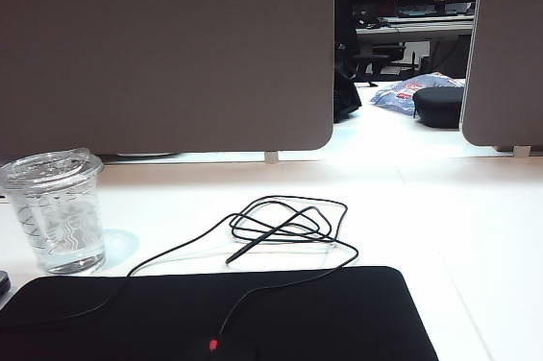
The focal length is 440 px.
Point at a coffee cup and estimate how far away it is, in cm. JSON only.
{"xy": [57, 212], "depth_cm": 40.6}
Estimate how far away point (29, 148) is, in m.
0.741
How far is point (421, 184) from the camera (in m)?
0.645
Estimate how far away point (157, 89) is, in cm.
68.4
